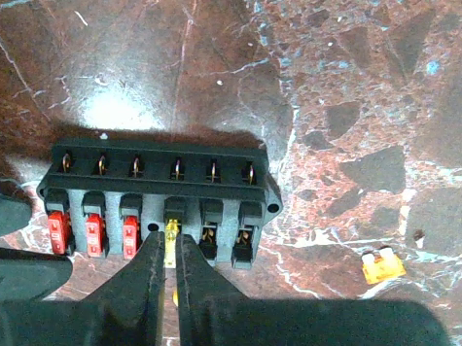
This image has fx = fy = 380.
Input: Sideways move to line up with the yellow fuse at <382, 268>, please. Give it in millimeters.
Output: right by 113 millimeters
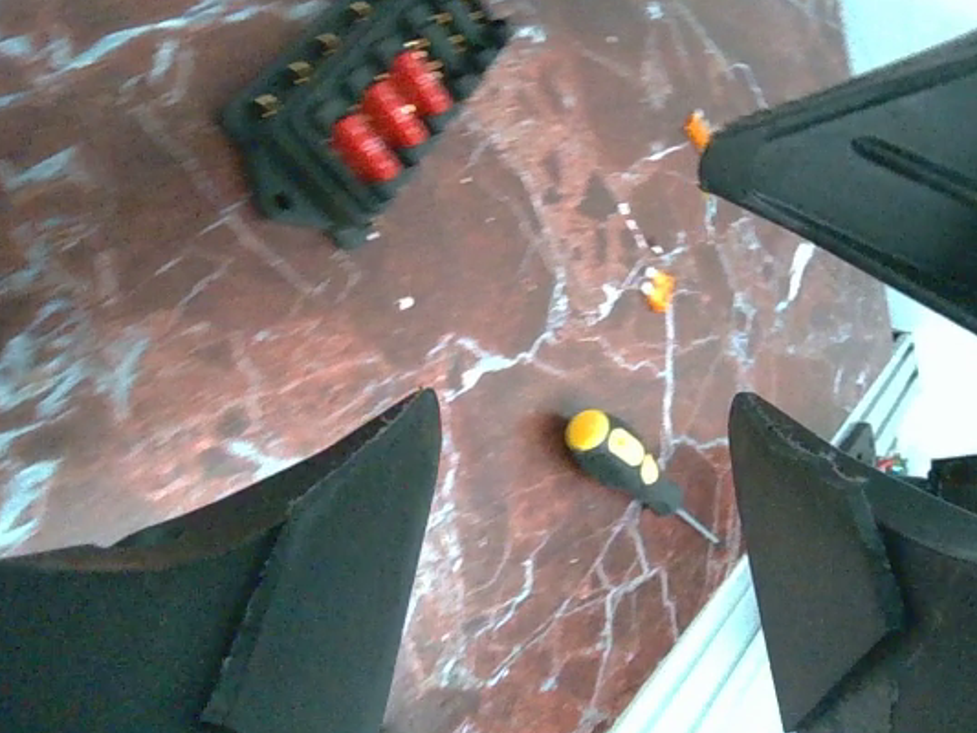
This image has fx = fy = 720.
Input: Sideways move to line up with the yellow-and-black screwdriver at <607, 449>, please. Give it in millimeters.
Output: right by 14 millimeters
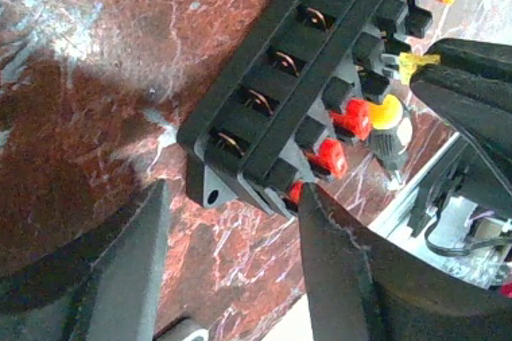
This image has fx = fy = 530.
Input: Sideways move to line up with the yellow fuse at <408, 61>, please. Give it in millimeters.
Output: right by 60 millimeters
